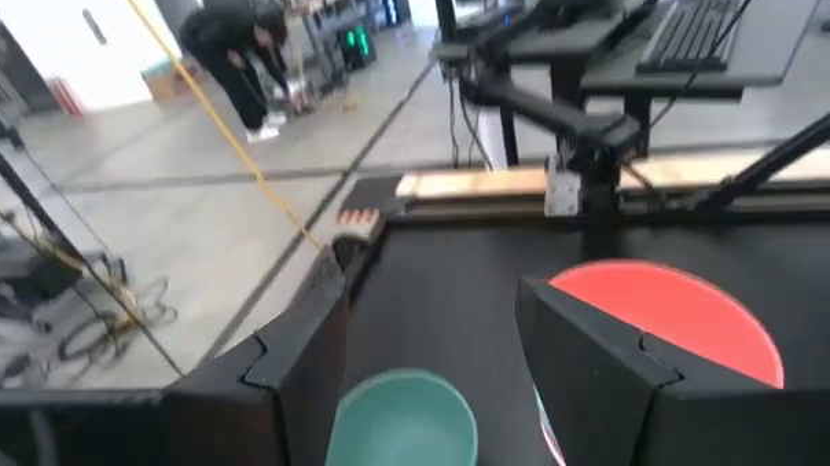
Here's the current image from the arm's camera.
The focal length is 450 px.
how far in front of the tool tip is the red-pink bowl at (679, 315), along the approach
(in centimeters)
19.4 centimeters
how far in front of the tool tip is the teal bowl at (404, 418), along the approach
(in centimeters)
27.1 centimeters
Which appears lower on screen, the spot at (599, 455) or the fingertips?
the spot at (599, 455)
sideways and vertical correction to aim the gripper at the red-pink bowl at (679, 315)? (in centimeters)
right by 20.5 centimeters, then down by 12.4 centimeters
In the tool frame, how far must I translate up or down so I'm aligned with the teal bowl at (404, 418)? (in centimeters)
down by 29.6 centimeters
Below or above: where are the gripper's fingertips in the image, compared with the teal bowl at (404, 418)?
above
